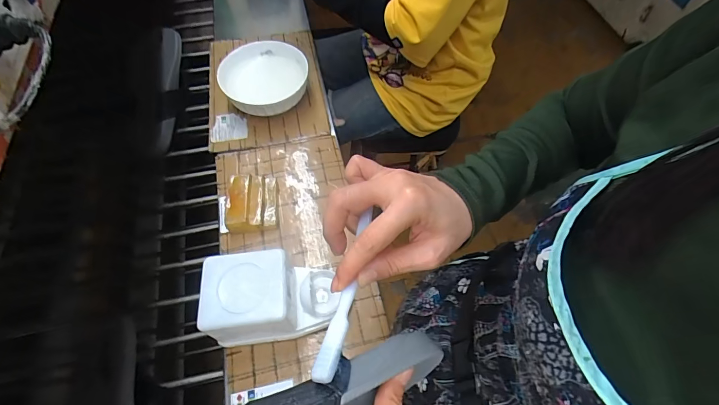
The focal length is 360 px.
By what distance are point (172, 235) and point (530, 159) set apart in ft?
3.090

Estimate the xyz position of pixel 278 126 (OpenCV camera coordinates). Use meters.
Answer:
(-0.165, -0.155, 0.737)

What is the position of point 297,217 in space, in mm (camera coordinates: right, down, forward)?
(-108, 27, 627)

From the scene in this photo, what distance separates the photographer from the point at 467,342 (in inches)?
13.46

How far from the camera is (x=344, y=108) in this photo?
2.900 feet

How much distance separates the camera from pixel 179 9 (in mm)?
1056

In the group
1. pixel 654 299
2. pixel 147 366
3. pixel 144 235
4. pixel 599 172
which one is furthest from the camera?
pixel 144 235

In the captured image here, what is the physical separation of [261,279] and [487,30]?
69.9 cm

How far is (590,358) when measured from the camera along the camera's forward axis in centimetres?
16.9

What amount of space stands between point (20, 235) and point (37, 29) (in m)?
0.926

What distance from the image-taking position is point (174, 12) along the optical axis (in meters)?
1.036

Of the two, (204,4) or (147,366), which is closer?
(147,366)

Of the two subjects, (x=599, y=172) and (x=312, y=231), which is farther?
(x=312, y=231)

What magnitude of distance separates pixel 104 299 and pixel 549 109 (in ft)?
3.836

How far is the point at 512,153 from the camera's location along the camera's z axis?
0.324 m

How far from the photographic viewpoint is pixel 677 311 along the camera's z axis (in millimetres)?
164

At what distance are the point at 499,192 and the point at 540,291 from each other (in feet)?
0.334

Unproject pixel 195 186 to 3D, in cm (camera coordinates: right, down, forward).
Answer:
(-47.5, -4.6, 104.7)

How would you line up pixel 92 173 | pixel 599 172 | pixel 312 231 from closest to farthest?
pixel 599 172, pixel 312 231, pixel 92 173

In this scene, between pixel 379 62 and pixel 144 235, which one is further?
pixel 144 235

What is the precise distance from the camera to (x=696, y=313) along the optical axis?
158mm

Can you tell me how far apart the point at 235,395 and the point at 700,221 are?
20.58 inches

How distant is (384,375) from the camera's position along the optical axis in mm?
223
